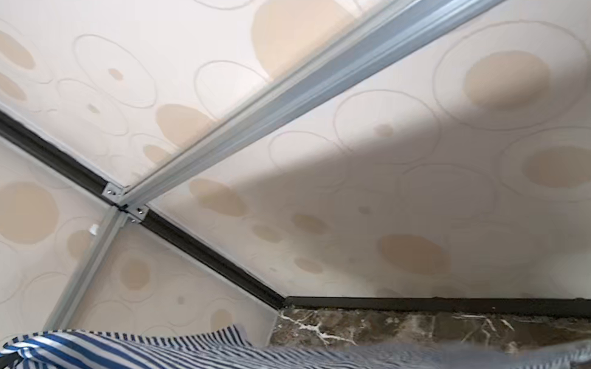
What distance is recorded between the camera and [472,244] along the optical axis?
1.750ft

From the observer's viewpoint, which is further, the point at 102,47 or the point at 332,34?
the point at 102,47

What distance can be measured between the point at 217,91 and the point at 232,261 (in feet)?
1.701

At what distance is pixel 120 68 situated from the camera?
0.476 metres

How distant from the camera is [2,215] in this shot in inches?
25.92

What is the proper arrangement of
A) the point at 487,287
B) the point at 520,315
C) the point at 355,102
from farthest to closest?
the point at 487,287
the point at 520,315
the point at 355,102

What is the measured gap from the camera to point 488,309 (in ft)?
1.951

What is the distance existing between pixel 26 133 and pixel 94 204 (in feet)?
0.526

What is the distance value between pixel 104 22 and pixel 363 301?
1.947 feet

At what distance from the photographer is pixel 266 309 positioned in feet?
3.168

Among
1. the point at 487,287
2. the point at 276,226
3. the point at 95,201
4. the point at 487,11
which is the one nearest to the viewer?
the point at 487,11

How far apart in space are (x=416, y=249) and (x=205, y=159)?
315mm

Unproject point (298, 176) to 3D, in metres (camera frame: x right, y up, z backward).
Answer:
(0.002, 0.007, -0.544)

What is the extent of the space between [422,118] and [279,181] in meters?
0.226

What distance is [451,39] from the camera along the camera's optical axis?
1.082 feet

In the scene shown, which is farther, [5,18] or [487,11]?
[5,18]

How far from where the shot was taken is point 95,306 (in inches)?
28.30

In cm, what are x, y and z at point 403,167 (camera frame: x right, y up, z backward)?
(11.4, 1.4, -46.4)

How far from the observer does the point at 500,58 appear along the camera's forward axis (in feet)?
1.090

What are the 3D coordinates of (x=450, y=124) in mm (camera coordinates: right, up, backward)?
(138, 47, -396)

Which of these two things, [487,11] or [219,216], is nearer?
[487,11]

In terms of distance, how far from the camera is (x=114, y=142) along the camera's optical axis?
24.74 inches

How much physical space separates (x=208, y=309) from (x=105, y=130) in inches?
17.17
